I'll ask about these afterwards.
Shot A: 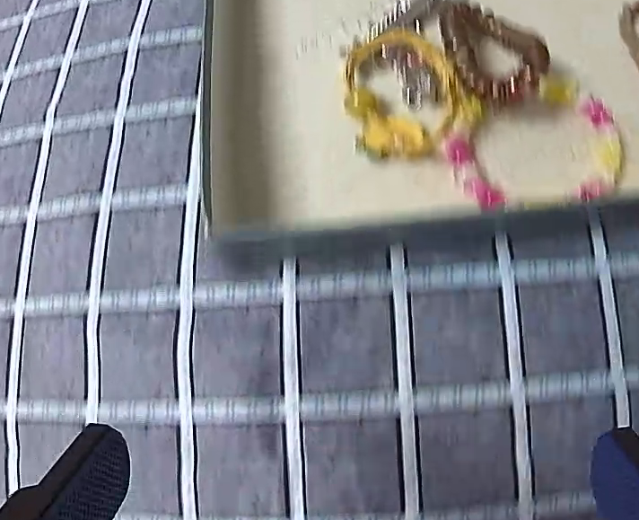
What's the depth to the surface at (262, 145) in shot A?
217 mm

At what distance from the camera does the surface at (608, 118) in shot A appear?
204 mm

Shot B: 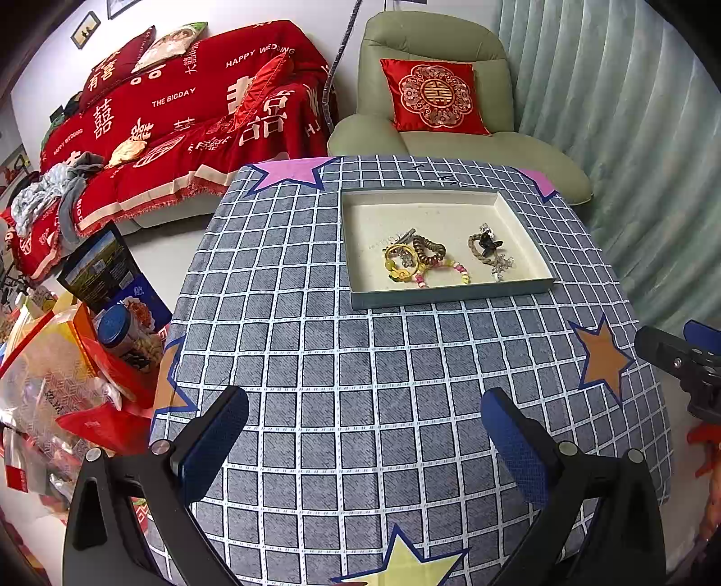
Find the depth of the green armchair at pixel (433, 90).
833 mm

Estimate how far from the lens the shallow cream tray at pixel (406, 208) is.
436 mm

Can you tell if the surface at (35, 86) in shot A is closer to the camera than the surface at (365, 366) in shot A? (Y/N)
N

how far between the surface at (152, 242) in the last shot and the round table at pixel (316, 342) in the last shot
1437 mm

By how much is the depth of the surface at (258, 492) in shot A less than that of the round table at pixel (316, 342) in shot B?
127 mm

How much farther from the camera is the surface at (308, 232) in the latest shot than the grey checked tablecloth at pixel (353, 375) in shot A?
218 mm

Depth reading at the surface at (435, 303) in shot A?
193 mm

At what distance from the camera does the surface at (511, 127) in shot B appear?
1019 mm

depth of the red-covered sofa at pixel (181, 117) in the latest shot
1017 mm

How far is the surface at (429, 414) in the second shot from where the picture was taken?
263 mm

